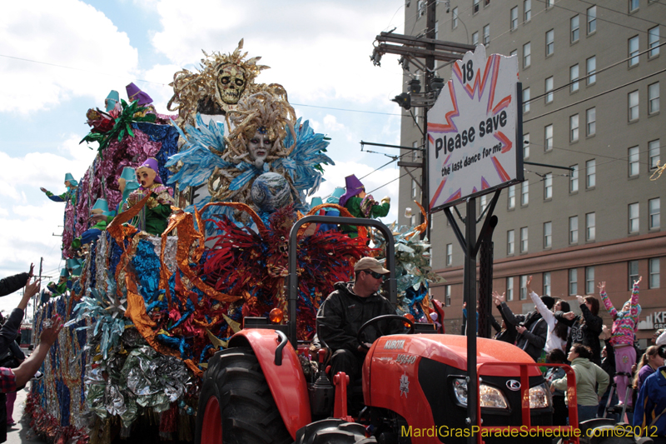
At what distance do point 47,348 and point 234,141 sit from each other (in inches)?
175

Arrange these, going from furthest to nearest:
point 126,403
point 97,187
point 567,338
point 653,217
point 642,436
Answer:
point 653,217 > point 97,187 > point 567,338 > point 126,403 > point 642,436

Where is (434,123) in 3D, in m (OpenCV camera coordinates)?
(0.61, -0.59, 3.80)

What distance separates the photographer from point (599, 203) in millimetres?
25141

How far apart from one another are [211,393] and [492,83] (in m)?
3.11

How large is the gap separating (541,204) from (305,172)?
22312mm

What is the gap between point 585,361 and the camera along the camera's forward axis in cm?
654

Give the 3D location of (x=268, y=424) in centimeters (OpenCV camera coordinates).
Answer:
(-44, 137, 427)

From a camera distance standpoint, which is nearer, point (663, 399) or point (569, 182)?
point (663, 399)

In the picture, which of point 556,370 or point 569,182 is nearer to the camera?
point 556,370

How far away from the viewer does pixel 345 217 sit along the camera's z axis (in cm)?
533

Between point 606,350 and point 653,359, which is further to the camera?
point 606,350

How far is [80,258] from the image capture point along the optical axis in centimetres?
1005

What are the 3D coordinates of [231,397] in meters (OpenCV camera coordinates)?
(-0.70, 1.22, 4.38)

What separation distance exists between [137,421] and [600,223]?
22447 mm

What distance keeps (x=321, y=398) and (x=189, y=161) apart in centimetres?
451

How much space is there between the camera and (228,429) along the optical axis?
423 centimetres

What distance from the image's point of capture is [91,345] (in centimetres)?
639

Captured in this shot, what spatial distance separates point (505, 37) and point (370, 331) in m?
29.7

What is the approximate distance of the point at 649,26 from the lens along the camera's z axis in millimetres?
23094

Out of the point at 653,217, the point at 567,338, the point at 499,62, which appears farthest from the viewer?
the point at 653,217

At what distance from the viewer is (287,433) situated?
4.27 m

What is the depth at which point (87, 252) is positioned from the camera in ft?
24.3
